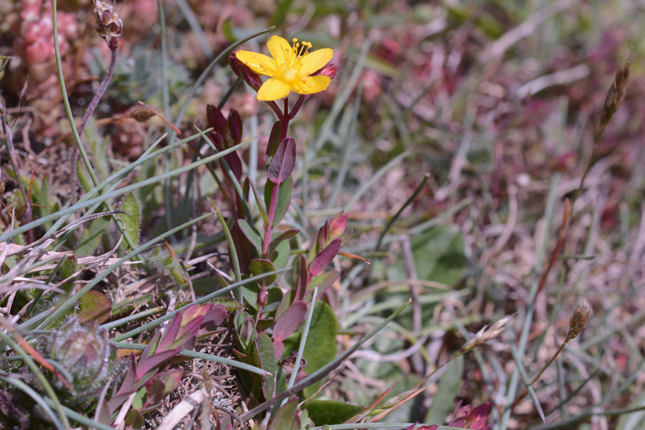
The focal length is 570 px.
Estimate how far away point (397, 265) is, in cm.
12.8
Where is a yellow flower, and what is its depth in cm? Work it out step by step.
Position in the image: (288, 68)
Edges: (237, 58), (330, 79)
Size in pixels = √((330 - 237)² + (79 - 58)²) = 95 px
Actual size ≈ 1.4 cm
Distance = focal length × actual size / size in pixels = 570 × 1.4 / 95 = 8.4 cm
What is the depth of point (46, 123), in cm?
10.9
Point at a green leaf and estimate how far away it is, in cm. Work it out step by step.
Position in the image: (320, 342)
Edges: (310, 396), (326, 303)
Size in pixels = √((326 - 310)² + (396 - 303)²) = 94 px
Actual size ≈ 1.6 cm
Distance = focal length × actual size / size in pixels = 570 × 1.6 / 94 = 9.7 cm
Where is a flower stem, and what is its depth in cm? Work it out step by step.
Position in the image: (276, 187)
Edges: (265, 253), (288, 97)
Size in pixels = √((288 - 265)² + (253 - 97)²) = 158 px
Actual size ≈ 2.3 cm
Distance = focal length × actual size / size in pixels = 570 × 2.3 / 158 = 8.3 cm
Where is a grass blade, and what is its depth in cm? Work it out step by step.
Position in the image: (322, 370)
Edges: (243, 420), (410, 301)
Size in pixels = √((410 - 243)² + (420 - 301)²) = 205 px
Actual size ≈ 2.8 cm
Distance = focal length × actual size / size in pixels = 570 × 2.8 / 205 = 7.8 cm
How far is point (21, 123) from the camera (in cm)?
11.0
